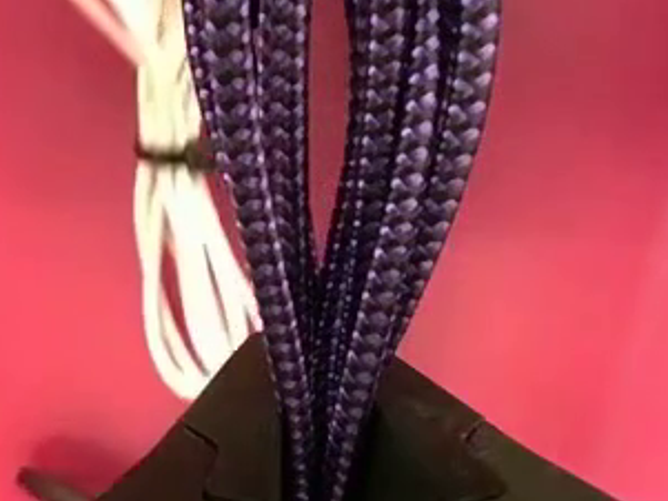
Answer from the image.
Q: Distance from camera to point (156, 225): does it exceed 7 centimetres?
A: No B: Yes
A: B
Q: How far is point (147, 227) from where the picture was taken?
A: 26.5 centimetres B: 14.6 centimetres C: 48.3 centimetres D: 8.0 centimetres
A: B
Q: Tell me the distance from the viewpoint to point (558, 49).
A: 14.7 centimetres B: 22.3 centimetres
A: A
